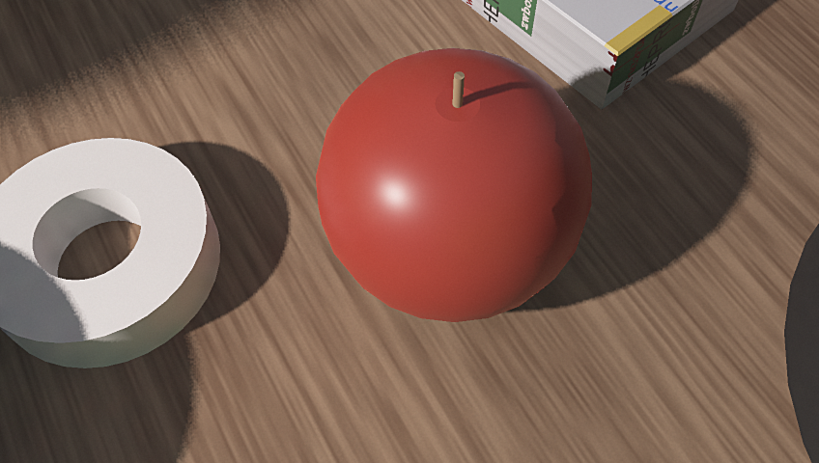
Q: From the camera's point of view, is pixel (158, 308) or pixel (648, 190) farther away?
A: Pixel (648, 190).
Q: Of the two, pixel (514, 268) and pixel (62, 151), which one is farther back?
A: Pixel (62, 151).
Q: Looking at this photo, what's the depth of pixel (566, 209)?
A: 200 millimeters.
Q: Does pixel (545, 375) fall at a range of less than 100 millimeters from the camera? Return a boolean.
A: False
Q: Estimate the distance from the camera to pixel (811, 394).
A: 216 millimeters.
